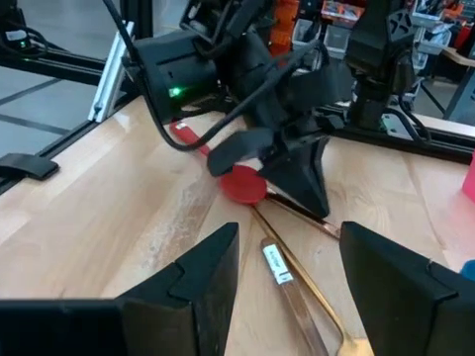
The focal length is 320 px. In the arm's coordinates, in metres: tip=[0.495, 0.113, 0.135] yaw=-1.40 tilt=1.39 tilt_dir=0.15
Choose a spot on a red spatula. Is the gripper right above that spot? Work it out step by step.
Red spatula: pixel (240, 185)
Where the gripper would land: below the image
Gap right in the image ≈ -0.015 m
Gap up in the image ≈ 0.192 m
Image right, in the arm's axes = (cos(yaw), sin(yaw)) = (cos(-1.40), sin(-1.40)) = (0.170, -0.985)
Image up, in the arm's axes = (-sin(yaw), cos(yaw)) = (0.985, 0.170)
Move = gap right × image right + gap up × image up = -0.015 × (0.170, -0.985) + 0.192 × (0.985, 0.170) = (0.187, 0.047) m
Target = tip + move = (0.495, 0.113) + (0.187, 0.047) = (0.682, 0.160) m
Length of the move = √(0.187² + 0.047²) = 0.193 m
Lined up (within 0.02 m)? 0.193 ≥ 0.02, so no
